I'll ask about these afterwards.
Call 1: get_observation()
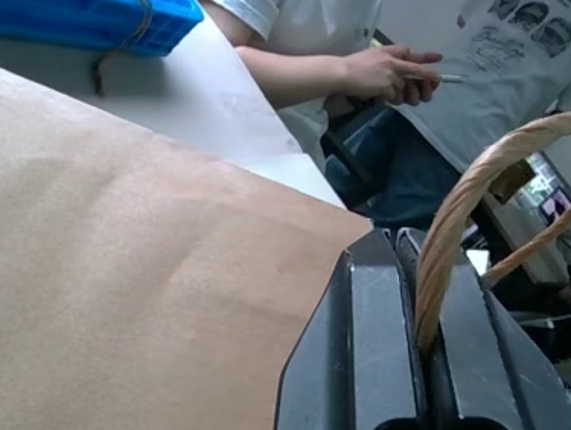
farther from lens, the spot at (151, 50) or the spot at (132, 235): the spot at (151, 50)
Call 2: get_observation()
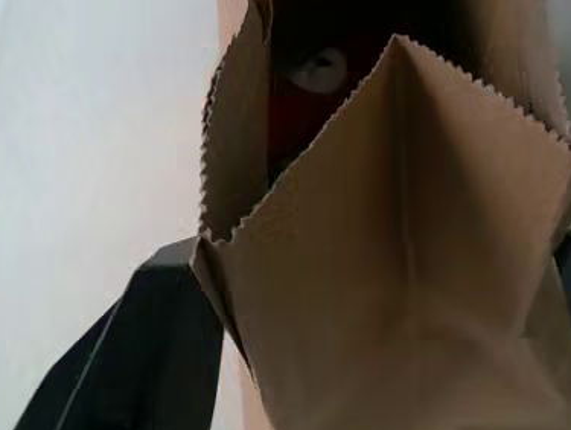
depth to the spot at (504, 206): 3.6 in
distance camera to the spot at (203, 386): 3.2 in
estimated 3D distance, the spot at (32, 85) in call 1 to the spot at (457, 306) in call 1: 7.8 in
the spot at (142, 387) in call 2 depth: 2.6 in
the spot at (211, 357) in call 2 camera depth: 3.3 in
